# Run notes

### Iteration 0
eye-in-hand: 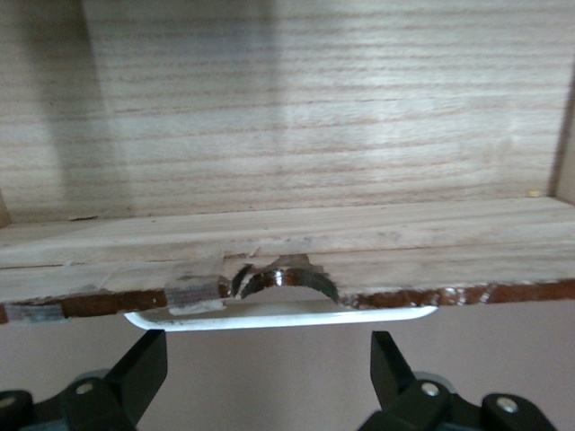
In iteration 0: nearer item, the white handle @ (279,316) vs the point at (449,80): The white handle @ (279,316)

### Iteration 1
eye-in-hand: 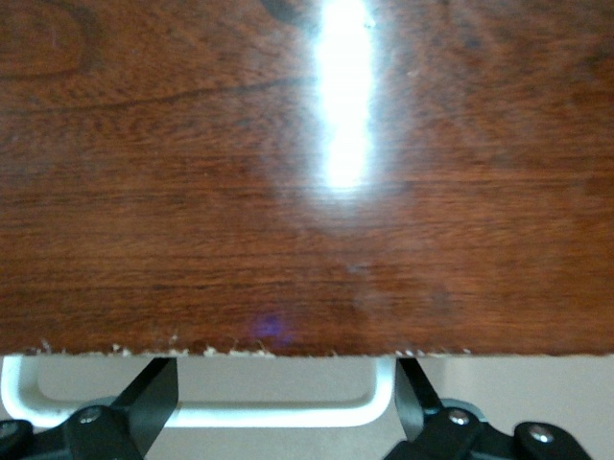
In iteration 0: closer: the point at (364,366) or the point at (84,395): The point at (84,395)
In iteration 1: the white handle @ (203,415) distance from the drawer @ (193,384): 3 centimetres
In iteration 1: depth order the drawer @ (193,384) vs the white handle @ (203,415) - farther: The drawer
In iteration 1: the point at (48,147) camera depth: 12 centimetres
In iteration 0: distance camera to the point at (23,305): 11 centimetres
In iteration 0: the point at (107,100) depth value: 17 centimetres
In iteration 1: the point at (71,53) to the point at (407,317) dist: 14 centimetres
